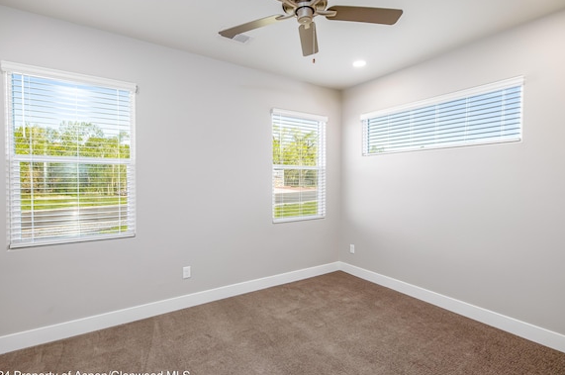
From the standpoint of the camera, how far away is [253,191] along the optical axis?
12.0ft

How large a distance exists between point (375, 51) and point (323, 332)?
282 cm

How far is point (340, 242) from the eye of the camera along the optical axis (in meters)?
4.46

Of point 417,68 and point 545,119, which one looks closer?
point 545,119

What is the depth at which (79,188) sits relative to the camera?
2.71 meters

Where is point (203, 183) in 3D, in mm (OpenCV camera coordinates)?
(-873, -44, 3308)

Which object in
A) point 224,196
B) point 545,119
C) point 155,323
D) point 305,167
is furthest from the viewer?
point 305,167

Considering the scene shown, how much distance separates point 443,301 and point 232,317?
223 cm

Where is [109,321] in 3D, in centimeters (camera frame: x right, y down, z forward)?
(-160, 124, 281)

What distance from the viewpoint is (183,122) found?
10.4 ft

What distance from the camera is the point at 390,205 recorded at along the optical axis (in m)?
3.71

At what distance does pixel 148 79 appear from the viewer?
298cm

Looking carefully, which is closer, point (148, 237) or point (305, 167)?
point (148, 237)

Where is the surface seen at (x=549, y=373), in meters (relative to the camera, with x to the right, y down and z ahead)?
(1.90, 1.32, 2.06)

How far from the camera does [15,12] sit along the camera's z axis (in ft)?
7.93

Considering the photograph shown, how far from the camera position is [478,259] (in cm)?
285

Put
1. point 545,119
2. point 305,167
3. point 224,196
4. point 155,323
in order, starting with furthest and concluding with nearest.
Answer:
point 305,167 → point 224,196 → point 155,323 → point 545,119

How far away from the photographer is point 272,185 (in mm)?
3818

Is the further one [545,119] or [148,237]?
[148,237]

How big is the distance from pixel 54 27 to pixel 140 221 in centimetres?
182

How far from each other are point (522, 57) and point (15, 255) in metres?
4.58

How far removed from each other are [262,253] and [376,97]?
2.52 metres

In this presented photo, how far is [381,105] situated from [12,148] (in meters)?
3.80
